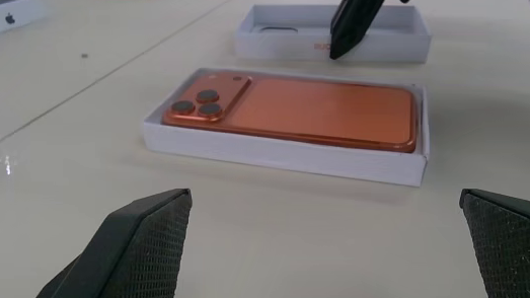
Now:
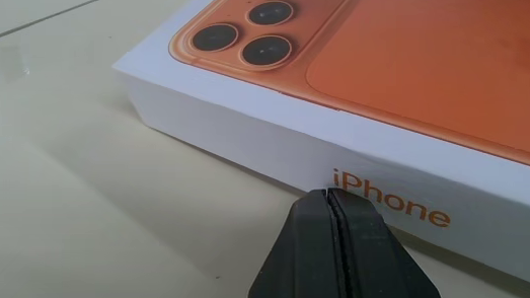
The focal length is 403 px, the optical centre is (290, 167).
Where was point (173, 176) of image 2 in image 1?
[163, 161]
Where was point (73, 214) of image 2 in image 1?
[117, 183]
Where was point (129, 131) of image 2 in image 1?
[134, 146]
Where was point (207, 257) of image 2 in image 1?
[185, 188]
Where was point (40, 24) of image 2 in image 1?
[63, 101]
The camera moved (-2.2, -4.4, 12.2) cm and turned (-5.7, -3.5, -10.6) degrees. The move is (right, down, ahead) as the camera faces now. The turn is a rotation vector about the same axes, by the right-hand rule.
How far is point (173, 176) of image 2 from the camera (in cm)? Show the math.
Match in image 1: (163, 161)
Lens distortion: small
With the camera's turn undone = (163, 161) rotated by (5.7, 3.5, 10.6) degrees = (195, 100)
Parallax in y = 100 - 176 = -76 px
Pixels from centre = 100 - 167 = -67 px
Depth = (focal length * move down - pixels from centre * move ahead) / parallax = (403 * (-4.4) - (-67) * 12.2) / (-76) = (-1773.2 - (-817.4)) / (-76) = -955.8 / (-76) = 12.6 cm
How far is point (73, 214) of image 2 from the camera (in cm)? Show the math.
Match in image 1: (117, 183)
Lens distortion: small
With the camera's turn undone = (117, 183) rotated by (5.7, 3.5, 10.6) degrees = (148, 114)
Parallax in y = 114 - 214 = -100 px
Pixels from centre = 114 - 167 = -53 px
Depth = (focal length * move down - pixels from centre * move ahead) / parallax = (403 * (-4.4) - (-53) * 12.2) / (-100) = (-1773.2 - (-646.6)) / (-100) = -1126.6 / (-100) = 11.3 cm
